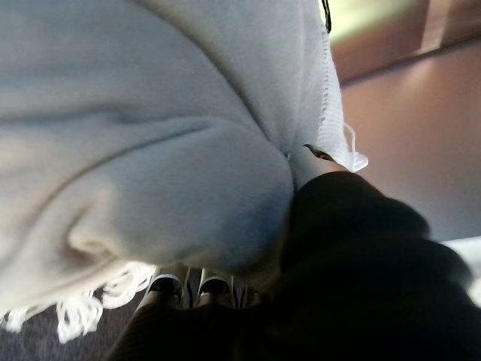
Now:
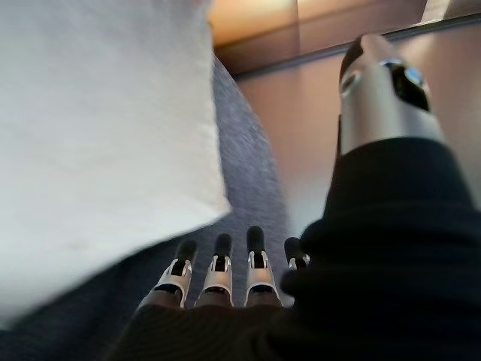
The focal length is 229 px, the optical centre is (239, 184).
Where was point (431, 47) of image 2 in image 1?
[432, 71]
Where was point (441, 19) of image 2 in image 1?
[439, 46]
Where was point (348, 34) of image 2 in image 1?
[356, 68]
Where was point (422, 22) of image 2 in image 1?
[422, 49]
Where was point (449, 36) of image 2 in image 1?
[448, 59]
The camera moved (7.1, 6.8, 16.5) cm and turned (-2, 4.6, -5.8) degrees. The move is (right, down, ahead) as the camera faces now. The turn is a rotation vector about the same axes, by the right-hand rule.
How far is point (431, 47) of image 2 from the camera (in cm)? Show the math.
In image 1: (432, 71)
Lens distortion: small
Corrected for the turn = (432, 71) rotated by (2, -4.6, 5.8) degrees = (415, 87)
Shift in y = 87 - 47 = 40 px
Pixels from centre = 87 - 184 = -97 px
Depth = (focal length × move down - pixels from centre × move ahead) / shift = (229 × 6.8 - (-97) × 16.5) / 40 = (1557.2 - (-1600.5)) / 40 = 3157.7 / 40 = 78.9 cm
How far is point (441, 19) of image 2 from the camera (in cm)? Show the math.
In image 1: (439, 46)
Lens distortion: small
Corrected for the turn = (439, 46) rotated by (2, -4.6, 5.8) degrees = (424, 64)
Shift in y = 64 - 19 = 45 px
Pixels from centre = 64 - 184 = -120 px
Depth = (focal length × move down - pixels from centre × move ahead) / shift = (229 × 6.8 - (-120) × 16.5) / 45 = (1557.2 - (-1980)) / 45 = 3537.2 / 45 = 78.6 cm
